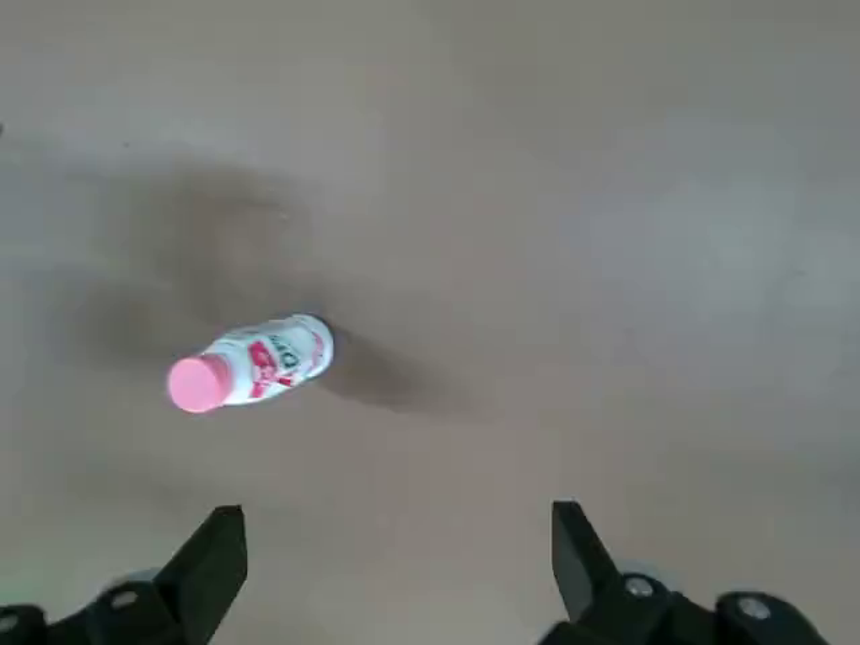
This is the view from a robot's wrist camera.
Is the bottle near (261,362) in the direction the gripper goes when it moves left in the camera image?
[A] no
[B] yes
-> [B]
Turning the photo 90 degrees so its right edge becomes the bottom, would the bottle near (261,362) be above or below the gripper?
[A] below
[B] above
-> [B]
